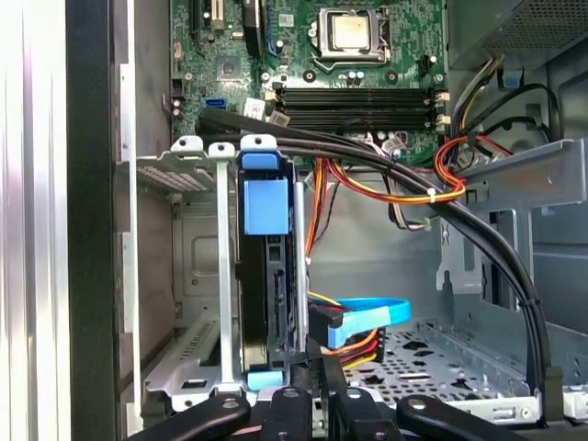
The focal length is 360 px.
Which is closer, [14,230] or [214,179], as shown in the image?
[214,179]

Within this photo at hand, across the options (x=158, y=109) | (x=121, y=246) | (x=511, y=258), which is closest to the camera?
(x=121, y=246)

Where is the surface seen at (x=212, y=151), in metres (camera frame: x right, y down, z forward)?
(-0.039, -0.035, 0.173)

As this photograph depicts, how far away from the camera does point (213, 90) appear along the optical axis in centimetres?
31.6

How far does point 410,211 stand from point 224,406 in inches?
10.44

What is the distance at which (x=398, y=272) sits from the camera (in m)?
0.339

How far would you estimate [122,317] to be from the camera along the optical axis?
159mm

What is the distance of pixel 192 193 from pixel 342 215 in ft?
0.450

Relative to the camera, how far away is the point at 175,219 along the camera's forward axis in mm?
324

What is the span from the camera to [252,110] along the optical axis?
0.816 feet

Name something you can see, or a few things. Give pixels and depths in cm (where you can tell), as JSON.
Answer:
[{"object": "disk", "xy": [262, 285], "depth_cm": 17.8}, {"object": "flat blue data cable", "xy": [367, 317]}]

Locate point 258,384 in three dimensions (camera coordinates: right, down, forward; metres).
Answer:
(-0.017, 0.074, 0.168)

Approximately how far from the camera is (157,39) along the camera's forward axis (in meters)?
0.278

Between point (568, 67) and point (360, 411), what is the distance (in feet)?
1.224

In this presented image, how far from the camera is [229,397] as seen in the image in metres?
0.108

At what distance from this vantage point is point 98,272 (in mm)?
153

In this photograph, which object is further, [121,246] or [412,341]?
[412,341]

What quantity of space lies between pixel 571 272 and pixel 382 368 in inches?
5.88
